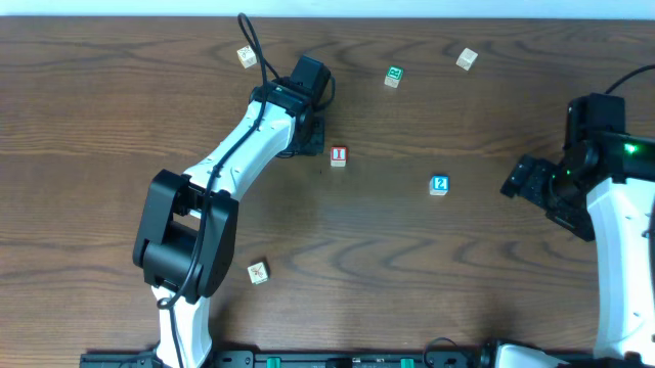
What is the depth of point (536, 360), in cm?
57.2
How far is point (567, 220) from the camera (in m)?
0.645
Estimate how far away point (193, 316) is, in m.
0.581
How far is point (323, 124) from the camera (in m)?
0.817
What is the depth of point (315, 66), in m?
0.700
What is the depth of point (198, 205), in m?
0.513
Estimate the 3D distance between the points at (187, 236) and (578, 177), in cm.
44.0
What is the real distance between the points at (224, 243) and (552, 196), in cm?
43.1
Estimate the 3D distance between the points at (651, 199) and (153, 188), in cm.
49.8
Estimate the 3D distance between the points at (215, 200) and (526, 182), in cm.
43.8
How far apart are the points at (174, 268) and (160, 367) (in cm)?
25.4
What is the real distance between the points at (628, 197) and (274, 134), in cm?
39.1
